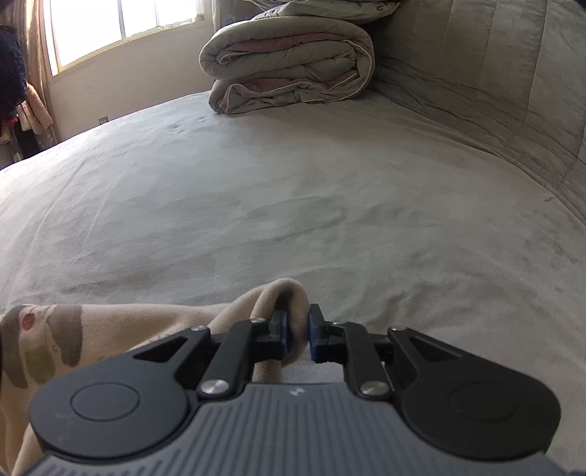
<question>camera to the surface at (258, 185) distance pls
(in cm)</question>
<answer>about 37.1 centimetres</answer>
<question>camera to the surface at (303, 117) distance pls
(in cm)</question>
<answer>about 59.2 centimetres</answer>
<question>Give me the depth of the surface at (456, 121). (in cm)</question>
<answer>about 49.0 centimetres</answer>
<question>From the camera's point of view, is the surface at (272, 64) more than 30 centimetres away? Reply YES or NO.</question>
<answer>YES</answer>
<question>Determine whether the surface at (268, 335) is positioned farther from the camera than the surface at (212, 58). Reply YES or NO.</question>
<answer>NO</answer>
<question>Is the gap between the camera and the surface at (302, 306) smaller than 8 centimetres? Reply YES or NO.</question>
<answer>NO</answer>
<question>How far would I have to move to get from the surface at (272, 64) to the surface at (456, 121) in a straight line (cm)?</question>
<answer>about 49.5 centimetres</answer>
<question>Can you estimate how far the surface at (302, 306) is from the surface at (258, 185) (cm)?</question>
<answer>about 27.3 centimetres</answer>
